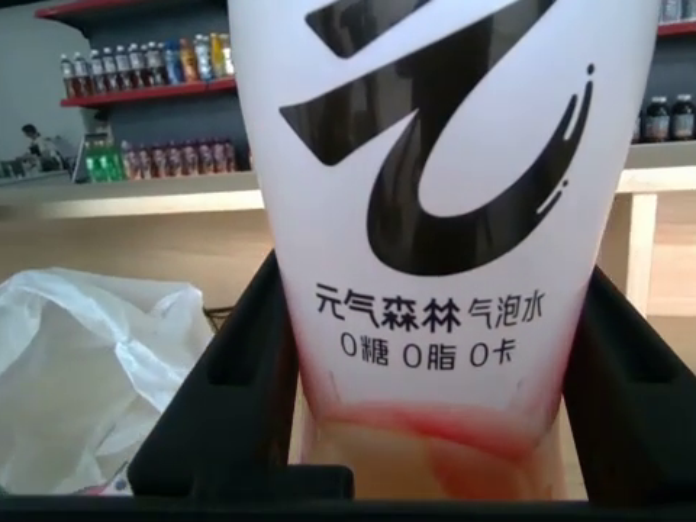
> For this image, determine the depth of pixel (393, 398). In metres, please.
0.083 m
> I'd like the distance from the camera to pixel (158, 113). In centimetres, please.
231.1 cm
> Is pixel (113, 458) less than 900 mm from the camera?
yes
